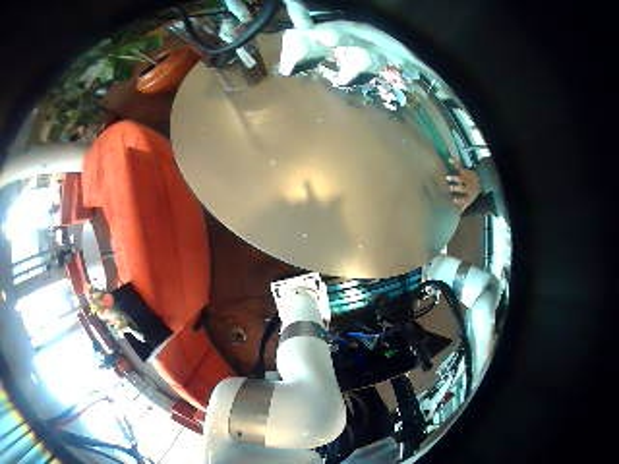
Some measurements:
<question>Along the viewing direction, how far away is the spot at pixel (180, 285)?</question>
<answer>79.7 centimetres.</answer>
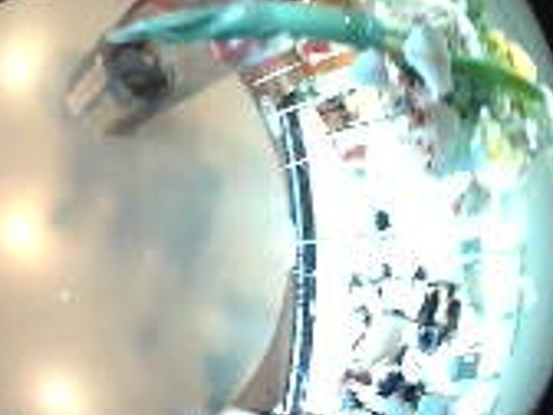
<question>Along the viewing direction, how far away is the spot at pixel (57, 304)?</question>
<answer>17.0 centimetres.</answer>
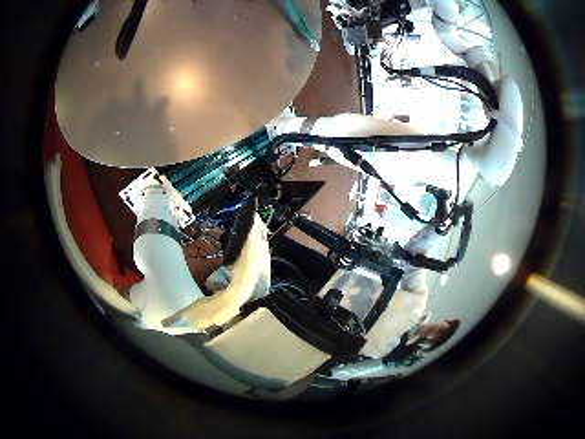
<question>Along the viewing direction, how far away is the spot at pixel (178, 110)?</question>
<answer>20.5 centimetres.</answer>
